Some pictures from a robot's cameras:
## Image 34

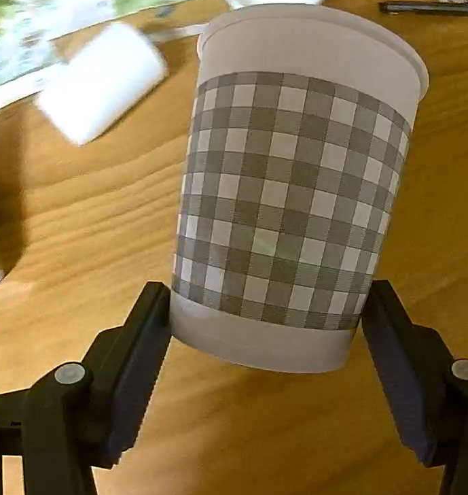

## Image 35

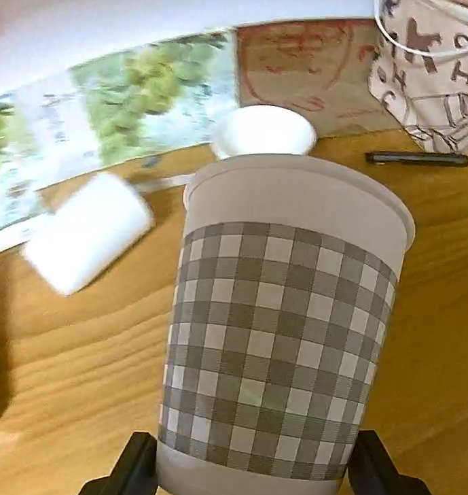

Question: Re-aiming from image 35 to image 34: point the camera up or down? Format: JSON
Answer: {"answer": "down"}

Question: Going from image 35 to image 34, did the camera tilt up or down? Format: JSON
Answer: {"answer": "down"}

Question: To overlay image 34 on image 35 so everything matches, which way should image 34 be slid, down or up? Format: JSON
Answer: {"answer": "down"}

